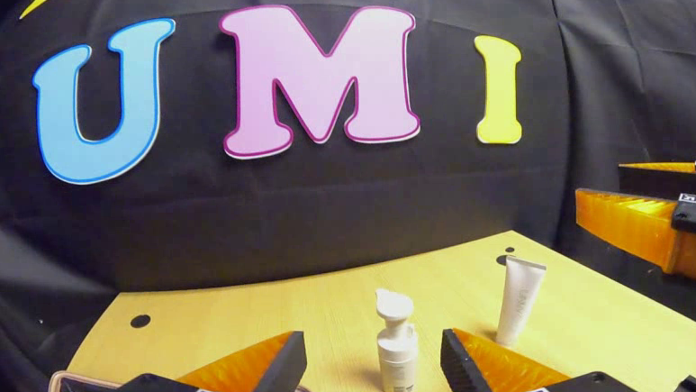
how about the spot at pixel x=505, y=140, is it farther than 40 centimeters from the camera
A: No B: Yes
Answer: B: Yes
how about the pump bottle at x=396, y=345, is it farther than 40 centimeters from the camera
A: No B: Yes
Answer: A: No
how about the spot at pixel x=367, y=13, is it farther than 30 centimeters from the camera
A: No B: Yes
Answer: B: Yes
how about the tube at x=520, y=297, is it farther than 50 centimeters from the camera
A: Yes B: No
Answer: B: No
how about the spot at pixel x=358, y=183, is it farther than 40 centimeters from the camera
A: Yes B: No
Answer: A: Yes
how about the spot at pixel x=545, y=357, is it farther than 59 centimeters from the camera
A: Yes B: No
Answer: B: No
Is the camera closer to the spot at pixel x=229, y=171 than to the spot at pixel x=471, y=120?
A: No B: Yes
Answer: B: Yes
